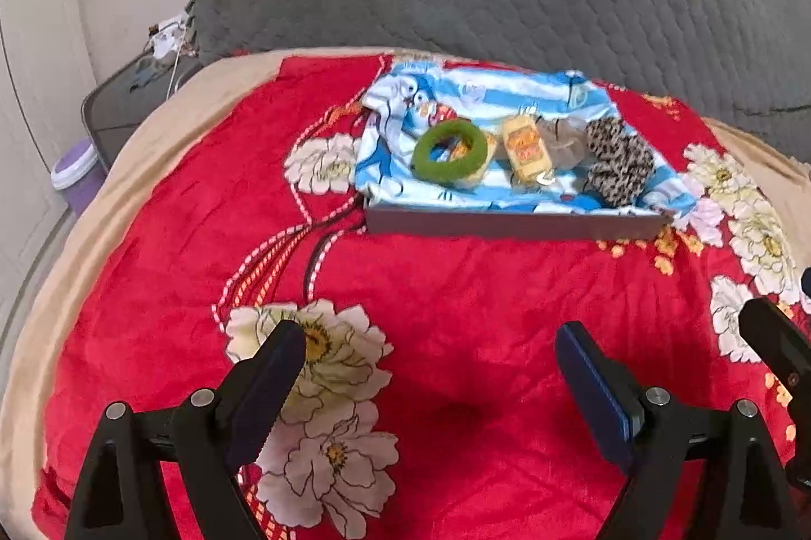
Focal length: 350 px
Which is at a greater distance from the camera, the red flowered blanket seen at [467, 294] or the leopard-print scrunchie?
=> the leopard-print scrunchie
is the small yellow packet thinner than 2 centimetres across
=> no
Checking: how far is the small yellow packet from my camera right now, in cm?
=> approx. 34.0 centimetres
